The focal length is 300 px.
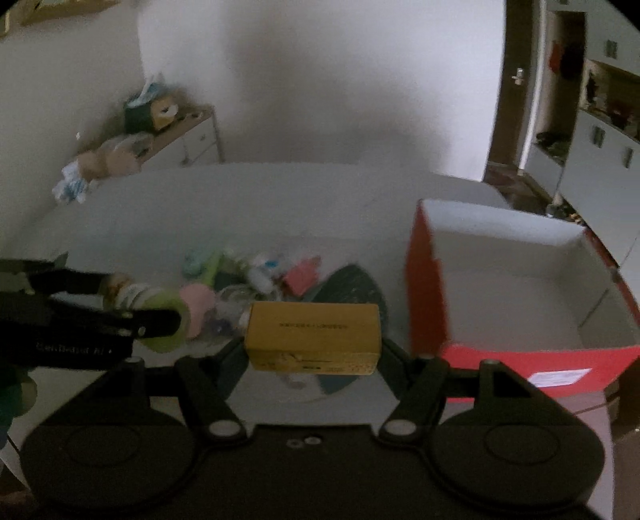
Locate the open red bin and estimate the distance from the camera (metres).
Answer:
(520, 280), 0.369 metres

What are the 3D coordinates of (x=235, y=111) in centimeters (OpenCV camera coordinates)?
(-35.6, -73.3, 117.2)

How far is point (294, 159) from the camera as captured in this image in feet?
4.327

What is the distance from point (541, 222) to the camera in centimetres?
31.2

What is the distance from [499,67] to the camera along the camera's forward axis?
85.3cm

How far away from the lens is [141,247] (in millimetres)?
465

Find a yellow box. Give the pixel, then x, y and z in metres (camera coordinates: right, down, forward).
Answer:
[312, 338], at (-0.001, 0.030, 0.137)

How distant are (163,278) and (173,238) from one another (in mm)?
101

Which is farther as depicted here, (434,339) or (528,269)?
(528,269)

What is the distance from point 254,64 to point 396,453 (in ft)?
4.448

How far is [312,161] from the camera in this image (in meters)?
1.318

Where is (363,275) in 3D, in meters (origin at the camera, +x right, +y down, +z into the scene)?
(0.066, 0.003, 0.395)

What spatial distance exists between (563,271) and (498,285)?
13.1 cm

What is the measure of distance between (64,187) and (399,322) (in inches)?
37.23

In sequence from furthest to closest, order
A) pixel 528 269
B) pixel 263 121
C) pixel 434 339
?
1. pixel 263 121
2. pixel 528 269
3. pixel 434 339

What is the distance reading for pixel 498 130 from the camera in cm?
232.8

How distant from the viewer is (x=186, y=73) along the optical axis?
1038mm

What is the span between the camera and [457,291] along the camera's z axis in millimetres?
362

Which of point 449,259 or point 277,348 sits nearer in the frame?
point 277,348
